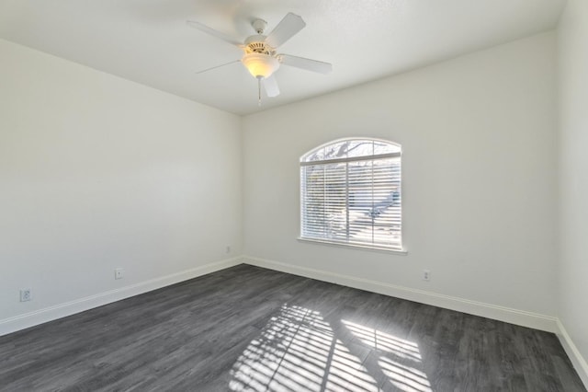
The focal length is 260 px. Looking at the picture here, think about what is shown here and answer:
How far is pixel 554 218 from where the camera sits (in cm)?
251

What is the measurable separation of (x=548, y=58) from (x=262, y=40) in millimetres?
2710

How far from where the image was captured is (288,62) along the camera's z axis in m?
2.41

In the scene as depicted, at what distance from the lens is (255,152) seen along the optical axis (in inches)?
196

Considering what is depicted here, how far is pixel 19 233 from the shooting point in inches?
106

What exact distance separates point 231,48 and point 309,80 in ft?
3.78

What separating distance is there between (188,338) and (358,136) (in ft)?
10.4

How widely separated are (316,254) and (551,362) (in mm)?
2732

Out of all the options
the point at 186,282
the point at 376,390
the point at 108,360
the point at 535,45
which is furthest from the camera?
the point at 186,282

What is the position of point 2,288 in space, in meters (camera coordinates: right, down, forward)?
(-2.86, 0.90, 2.59)

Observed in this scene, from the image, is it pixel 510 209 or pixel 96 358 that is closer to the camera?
pixel 96 358

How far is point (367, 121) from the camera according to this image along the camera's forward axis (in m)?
3.68

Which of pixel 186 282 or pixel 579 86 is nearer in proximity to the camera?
pixel 579 86

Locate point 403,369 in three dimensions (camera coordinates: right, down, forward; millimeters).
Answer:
(851, 1342, 2047)

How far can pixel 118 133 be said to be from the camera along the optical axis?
345 cm

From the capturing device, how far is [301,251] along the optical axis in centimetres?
439

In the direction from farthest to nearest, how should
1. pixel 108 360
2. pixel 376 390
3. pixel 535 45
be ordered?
pixel 535 45 > pixel 108 360 > pixel 376 390

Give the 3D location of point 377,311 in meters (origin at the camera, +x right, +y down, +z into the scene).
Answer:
(0.96, 1.33, 3.04)

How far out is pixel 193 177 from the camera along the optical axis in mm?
4348

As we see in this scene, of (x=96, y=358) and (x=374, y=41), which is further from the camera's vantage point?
(x=374, y=41)

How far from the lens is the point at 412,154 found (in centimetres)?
330

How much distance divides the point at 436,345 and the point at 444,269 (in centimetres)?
101

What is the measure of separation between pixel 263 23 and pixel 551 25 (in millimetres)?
2640
